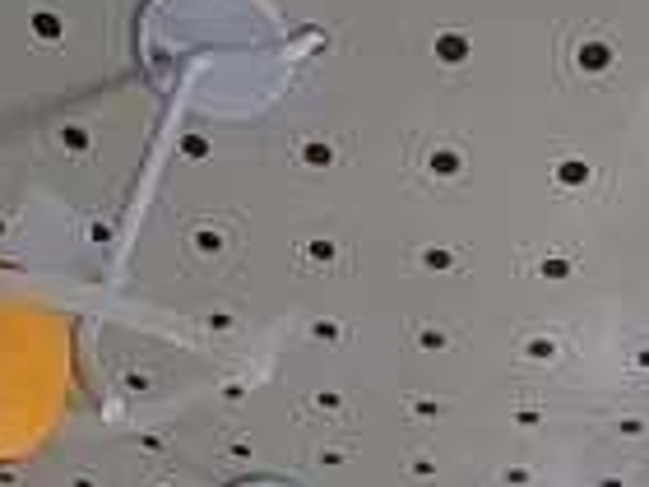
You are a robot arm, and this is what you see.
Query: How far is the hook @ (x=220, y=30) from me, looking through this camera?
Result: 0.216 metres
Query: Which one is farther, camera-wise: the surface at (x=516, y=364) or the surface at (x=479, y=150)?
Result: the surface at (x=516, y=364)
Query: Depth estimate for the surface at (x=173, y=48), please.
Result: 0.220 metres
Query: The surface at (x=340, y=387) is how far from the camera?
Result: 0.287 metres
